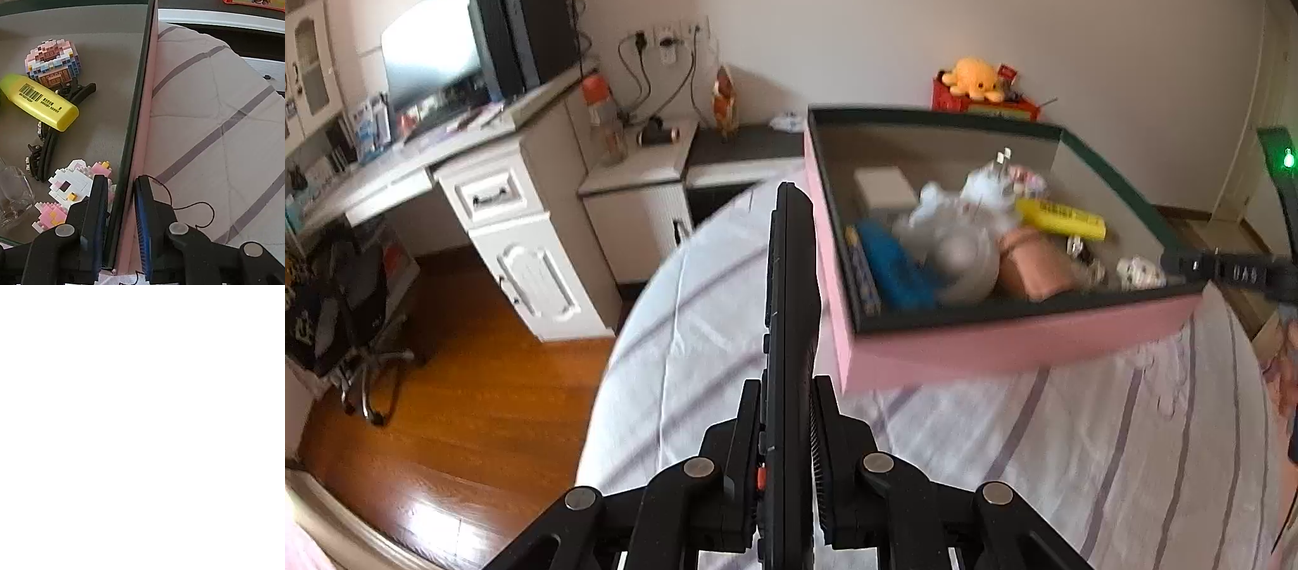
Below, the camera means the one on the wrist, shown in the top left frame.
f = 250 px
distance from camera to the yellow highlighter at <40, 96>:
170 mm
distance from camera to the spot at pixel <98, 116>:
189 mm
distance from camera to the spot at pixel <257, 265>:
64 mm
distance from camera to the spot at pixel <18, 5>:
224 mm
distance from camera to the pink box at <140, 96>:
137 mm
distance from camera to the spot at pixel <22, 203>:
135 mm
